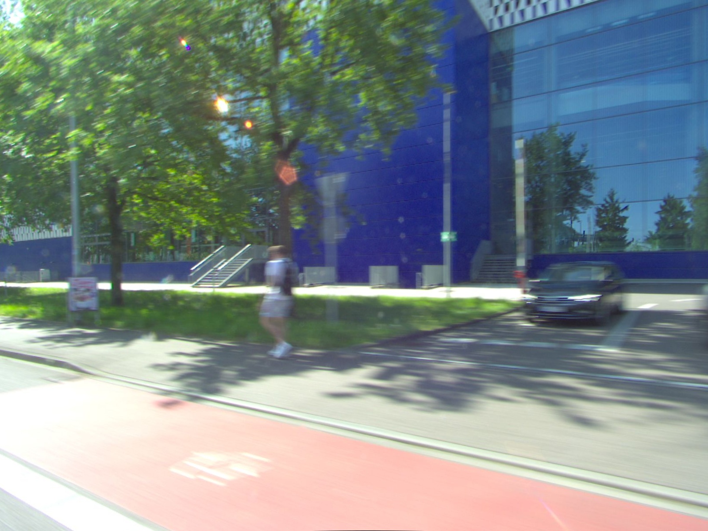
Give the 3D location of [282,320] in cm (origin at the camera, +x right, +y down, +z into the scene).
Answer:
(-121, 89, 734)

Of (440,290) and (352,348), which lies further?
(440,290)

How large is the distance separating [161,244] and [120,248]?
522 cm

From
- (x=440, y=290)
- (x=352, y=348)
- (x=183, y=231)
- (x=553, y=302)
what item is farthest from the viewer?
(x=183, y=231)

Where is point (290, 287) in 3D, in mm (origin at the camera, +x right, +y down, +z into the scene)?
(-1019, 351, 7031)

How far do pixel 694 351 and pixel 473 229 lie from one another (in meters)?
21.0

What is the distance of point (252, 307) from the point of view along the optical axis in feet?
54.8

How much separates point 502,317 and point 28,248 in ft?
201

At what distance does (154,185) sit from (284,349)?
1465cm

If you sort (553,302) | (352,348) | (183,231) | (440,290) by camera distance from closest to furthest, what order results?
1. (352,348)
2. (553,302)
3. (440,290)
4. (183,231)

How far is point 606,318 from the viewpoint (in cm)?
1145

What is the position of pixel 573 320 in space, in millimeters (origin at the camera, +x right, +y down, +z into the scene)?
(4979, 1188, 9685)

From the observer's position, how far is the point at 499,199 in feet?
108

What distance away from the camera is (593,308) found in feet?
31.4

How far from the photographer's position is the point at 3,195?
15.4 meters

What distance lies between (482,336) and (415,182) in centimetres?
1807

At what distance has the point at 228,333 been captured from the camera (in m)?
9.02

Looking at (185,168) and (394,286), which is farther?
(394,286)

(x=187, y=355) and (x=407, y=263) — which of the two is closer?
(x=187, y=355)

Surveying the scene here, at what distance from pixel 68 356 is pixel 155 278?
3547cm

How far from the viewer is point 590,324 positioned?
34.1 feet

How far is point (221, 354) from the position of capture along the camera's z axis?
7662 mm

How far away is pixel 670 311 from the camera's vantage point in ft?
43.7
